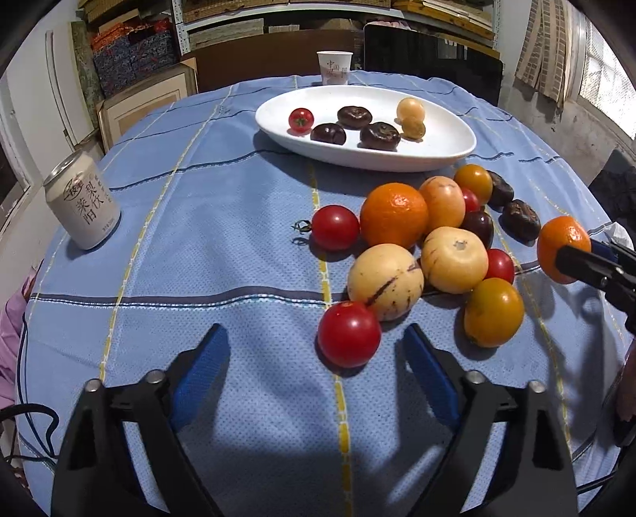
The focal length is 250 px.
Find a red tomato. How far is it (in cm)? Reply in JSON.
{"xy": [349, 334], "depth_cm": 9.8}
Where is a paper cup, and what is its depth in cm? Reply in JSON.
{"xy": [335, 67], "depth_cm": 36.8}
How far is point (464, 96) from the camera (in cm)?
40.3
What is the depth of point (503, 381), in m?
0.099
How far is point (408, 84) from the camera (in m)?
0.465
